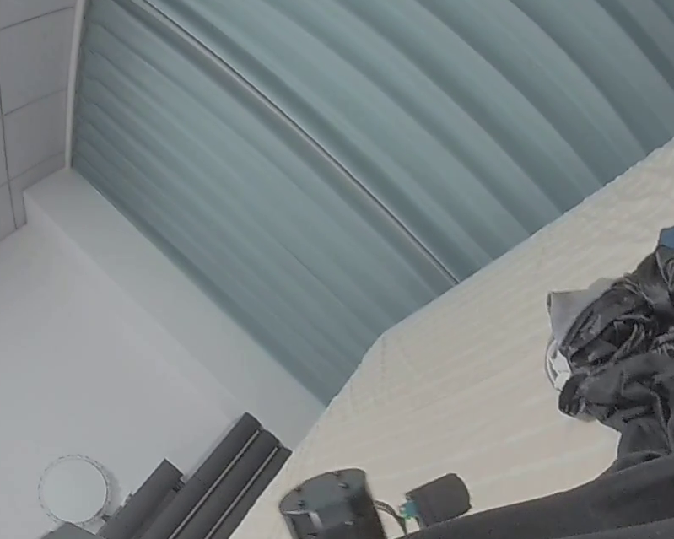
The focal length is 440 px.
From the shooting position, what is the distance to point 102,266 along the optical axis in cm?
292.5

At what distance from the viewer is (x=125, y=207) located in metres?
3.144

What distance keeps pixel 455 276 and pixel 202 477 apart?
79.55 inches

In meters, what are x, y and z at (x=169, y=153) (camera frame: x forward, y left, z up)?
(2.605, 1.010, 0.740)

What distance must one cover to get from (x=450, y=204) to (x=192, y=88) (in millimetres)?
1447

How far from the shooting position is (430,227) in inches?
79.85

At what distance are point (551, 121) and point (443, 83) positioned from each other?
0.420m

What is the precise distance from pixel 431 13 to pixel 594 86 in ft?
2.025

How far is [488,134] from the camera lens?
5.505 ft

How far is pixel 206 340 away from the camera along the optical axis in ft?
10.008

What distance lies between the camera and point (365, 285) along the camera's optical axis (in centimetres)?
240.4

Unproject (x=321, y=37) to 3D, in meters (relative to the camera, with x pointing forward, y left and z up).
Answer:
(1.787, 0.049, 0.973)

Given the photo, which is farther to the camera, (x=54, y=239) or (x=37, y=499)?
(x=54, y=239)

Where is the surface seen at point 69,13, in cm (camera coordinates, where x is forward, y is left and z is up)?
(218.3, 148.6, 157.6)

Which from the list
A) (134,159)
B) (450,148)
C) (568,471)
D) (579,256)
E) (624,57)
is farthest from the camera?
(134,159)

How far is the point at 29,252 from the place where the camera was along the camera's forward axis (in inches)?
119.74

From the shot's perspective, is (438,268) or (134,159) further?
(134,159)

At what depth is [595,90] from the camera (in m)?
1.397

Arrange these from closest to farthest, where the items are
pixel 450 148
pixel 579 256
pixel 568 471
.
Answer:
pixel 568 471 → pixel 579 256 → pixel 450 148

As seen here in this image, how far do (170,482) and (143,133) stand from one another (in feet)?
7.303

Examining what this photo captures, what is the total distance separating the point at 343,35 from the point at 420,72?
0.347 meters

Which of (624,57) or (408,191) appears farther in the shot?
(408,191)

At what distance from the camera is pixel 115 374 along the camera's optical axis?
2.905 meters
